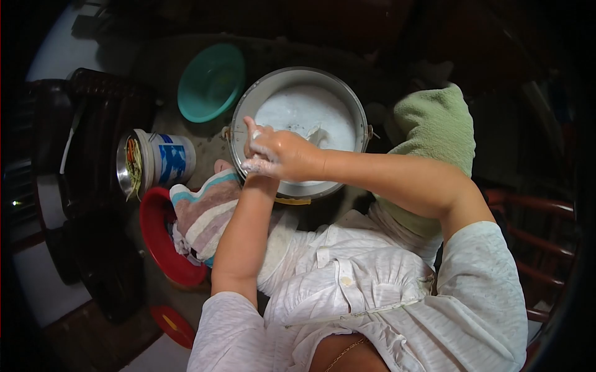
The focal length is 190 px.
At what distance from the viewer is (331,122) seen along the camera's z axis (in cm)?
49.2

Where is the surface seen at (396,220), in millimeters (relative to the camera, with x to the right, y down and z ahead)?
(189, 62, 320)

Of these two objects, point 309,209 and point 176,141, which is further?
point 176,141

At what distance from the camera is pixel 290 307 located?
234 mm

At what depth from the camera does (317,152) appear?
26.3 cm

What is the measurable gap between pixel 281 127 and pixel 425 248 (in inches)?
18.45

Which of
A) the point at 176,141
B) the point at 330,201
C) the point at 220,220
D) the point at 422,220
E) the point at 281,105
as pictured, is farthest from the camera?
the point at 176,141

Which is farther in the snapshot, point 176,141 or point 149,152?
point 176,141

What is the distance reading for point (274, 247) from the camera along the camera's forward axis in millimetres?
401

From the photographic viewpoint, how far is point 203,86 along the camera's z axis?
73.2 cm

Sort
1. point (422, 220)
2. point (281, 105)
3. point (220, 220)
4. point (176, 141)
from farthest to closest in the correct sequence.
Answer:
point (176, 141), point (281, 105), point (220, 220), point (422, 220)

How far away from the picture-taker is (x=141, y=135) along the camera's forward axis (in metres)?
0.544

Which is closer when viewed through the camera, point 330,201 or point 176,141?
point 330,201

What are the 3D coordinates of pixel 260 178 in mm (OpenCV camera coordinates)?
(-59, -14, 310)

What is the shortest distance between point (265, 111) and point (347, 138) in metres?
0.246

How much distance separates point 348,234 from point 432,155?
21.8 cm

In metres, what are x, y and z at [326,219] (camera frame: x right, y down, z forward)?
(0.120, 0.127, 0.745)

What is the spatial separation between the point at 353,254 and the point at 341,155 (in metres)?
0.168

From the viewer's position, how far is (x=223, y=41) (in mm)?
683

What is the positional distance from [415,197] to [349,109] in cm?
33.7

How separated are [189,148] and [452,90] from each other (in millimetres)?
981

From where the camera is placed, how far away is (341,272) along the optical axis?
25.3 centimetres

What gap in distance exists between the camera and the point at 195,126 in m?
0.838
